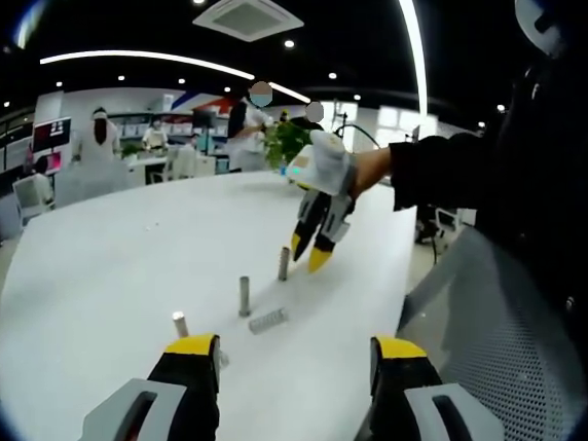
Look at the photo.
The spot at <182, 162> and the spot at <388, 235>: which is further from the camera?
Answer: The spot at <182, 162>.
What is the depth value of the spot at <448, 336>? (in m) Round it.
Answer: 0.18 m.
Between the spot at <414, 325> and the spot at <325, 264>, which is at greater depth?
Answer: The spot at <325, 264>.
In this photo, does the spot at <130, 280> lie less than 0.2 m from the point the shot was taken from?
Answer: No.
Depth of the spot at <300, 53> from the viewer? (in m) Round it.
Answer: 3.12 m.
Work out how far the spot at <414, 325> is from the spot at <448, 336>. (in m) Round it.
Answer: 0.08 m.
